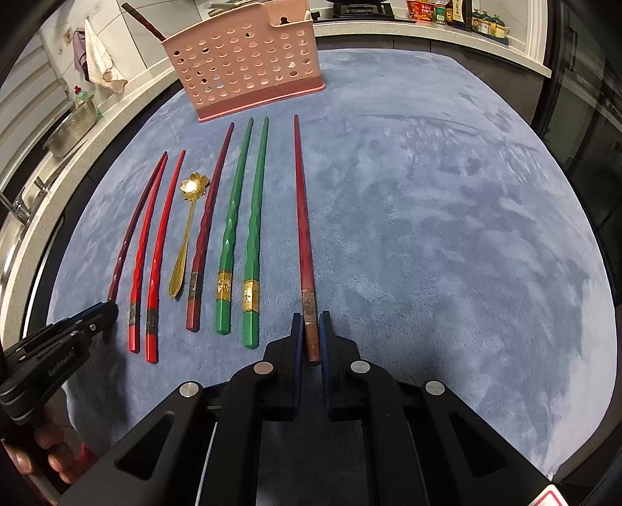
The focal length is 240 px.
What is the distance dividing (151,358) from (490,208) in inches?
10.39

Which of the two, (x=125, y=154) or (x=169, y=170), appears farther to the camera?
(x=125, y=154)

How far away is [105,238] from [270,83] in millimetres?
280

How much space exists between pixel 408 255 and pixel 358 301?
4.1 cm

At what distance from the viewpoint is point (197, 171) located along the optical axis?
0.711 feet

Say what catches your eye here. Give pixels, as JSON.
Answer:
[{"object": "dark red chopstick", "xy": [142, 21]}]

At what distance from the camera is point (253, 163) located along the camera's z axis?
0.203 meters

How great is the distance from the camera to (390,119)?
20.5cm

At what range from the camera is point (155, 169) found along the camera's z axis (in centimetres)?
24.0

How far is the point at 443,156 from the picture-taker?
0.170 metres

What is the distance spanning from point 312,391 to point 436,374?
2.53 inches

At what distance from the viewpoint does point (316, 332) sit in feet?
0.404

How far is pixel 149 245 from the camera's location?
182 millimetres

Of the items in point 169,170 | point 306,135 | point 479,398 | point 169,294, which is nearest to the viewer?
point 479,398

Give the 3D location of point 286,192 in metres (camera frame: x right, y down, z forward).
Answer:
(-0.020, -0.052, 0.177)

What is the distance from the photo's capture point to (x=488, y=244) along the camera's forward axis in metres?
0.128

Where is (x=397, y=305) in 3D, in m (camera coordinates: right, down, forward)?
(0.046, 0.024, 0.123)

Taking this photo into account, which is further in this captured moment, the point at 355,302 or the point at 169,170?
the point at 169,170
